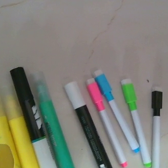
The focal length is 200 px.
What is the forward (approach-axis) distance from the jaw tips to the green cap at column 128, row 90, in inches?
The remaining forward travel before the fingers are even with the green cap at column 128, row 90 is 6.4 inches.
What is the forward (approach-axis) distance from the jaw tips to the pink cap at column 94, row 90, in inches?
The remaining forward travel before the fingers are even with the pink cap at column 94, row 90 is 5.7 inches.
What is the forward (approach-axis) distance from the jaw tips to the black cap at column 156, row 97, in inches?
The remaining forward travel before the fingers are even with the black cap at column 156, row 97 is 6.7 inches.
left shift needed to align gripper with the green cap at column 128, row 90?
no
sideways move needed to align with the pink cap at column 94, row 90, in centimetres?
The left/right gap between the gripper fingers and the pink cap at column 94, row 90 measures 2.1 centimetres left.
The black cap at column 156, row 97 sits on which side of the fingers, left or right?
For alignment with the black cap at column 156, row 97, the direction of travel is right.
